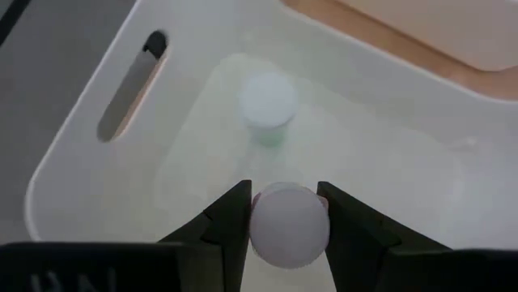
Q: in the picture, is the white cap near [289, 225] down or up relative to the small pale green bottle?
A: down
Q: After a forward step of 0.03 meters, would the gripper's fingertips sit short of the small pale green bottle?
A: no
